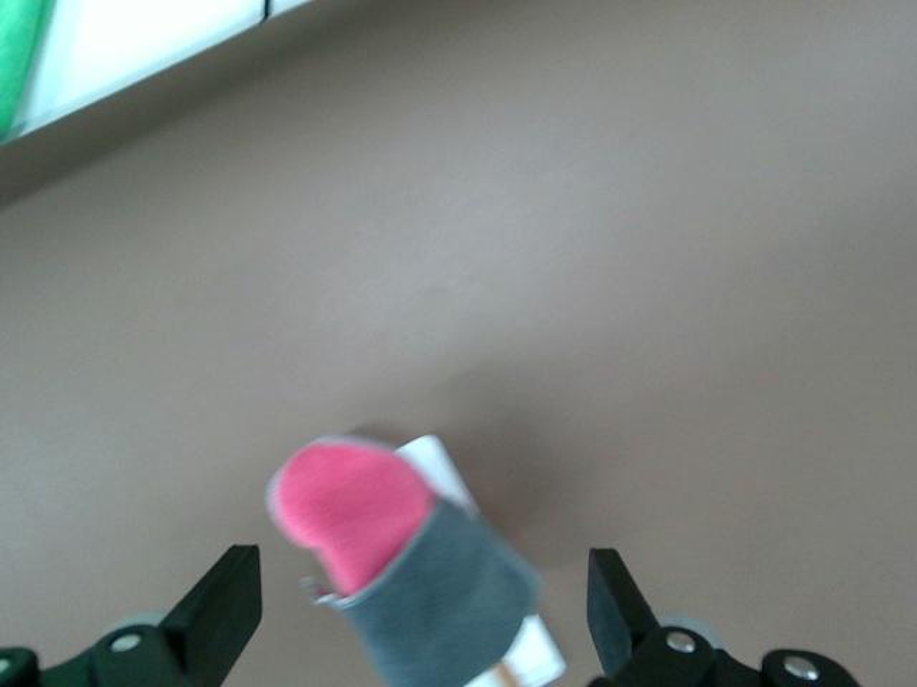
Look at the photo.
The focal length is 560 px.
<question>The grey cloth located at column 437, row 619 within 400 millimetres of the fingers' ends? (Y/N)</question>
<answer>Y</answer>
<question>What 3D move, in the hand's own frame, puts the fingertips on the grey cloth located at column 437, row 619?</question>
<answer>left 5 millimetres, down 118 millimetres, forward 165 millimetres</answer>
